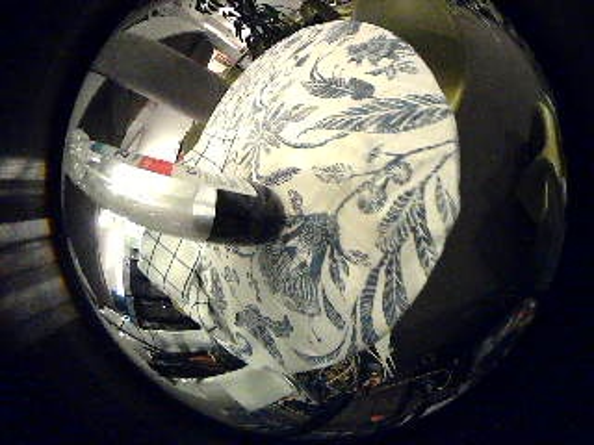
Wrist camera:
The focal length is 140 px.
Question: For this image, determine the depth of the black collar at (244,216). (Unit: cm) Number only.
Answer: 8.0

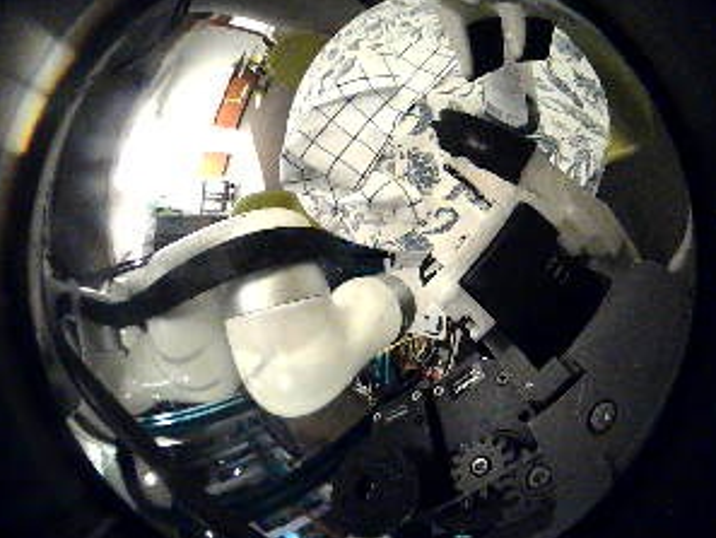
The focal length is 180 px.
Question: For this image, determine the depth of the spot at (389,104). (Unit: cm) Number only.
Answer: 29.1

